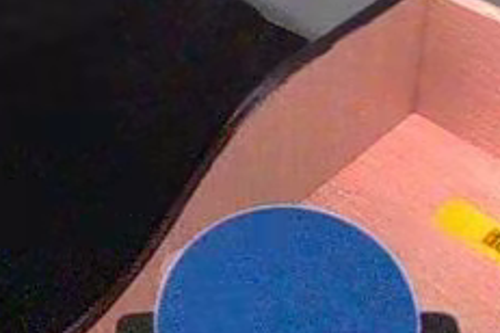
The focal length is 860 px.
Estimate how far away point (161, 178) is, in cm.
39.6
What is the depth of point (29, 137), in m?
0.421
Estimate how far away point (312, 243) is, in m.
0.151
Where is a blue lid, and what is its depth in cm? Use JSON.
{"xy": [288, 323], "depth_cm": 14.3}
